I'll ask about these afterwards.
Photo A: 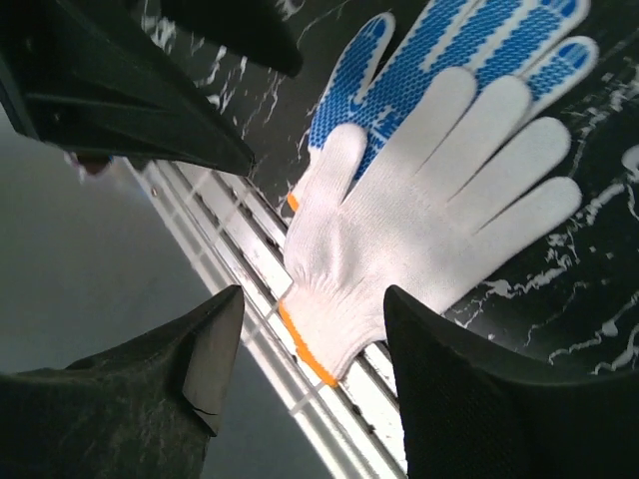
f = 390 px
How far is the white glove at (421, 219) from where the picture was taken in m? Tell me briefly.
The camera is 0.253 metres from the white glove at (421, 219).
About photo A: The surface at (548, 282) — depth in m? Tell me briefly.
Its depth is about 0.223 metres.
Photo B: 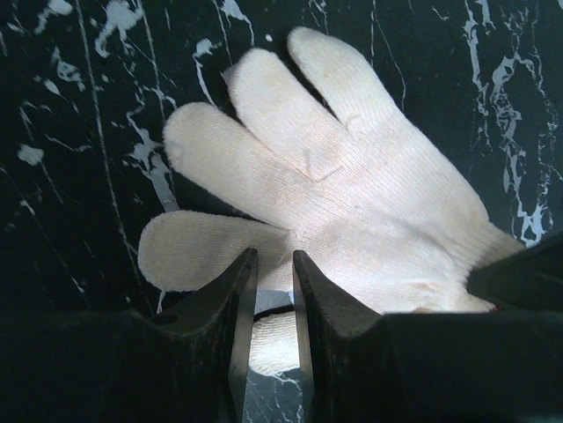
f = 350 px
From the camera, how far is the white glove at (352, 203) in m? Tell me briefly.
0.167 metres or so.
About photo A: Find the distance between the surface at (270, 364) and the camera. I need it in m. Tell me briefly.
The depth is 0.310 metres.
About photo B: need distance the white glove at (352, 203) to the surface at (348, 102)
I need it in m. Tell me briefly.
Roughly 0.047 metres in a straight line.
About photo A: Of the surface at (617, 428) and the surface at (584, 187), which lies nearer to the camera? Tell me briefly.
That's the surface at (617, 428).
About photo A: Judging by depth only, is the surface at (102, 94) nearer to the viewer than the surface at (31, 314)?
yes
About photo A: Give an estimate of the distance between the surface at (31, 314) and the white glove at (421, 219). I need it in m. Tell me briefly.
Estimated: 0.504 metres.
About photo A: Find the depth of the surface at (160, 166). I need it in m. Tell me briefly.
Maybe 0.396 metres.
